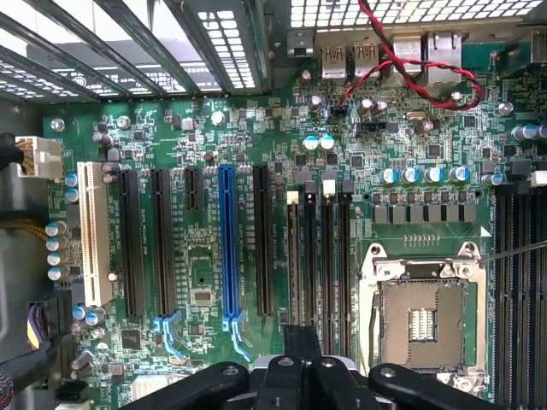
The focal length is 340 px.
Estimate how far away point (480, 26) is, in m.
0.164
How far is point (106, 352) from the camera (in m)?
0.216
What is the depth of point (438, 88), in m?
0.180
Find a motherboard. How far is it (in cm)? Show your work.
Position in the image: (219, 221)
Edge pixels: (53, 233), (497, 222)
Size in the image = √((497 − 53)² + (233 − 222)²) = 444 px
Physical size ≈ 27.0 cm
Distance from the camera = focal length × physical size ÷ size in the image = 340 × 27.0 ÷ 444 = 20.7 cm
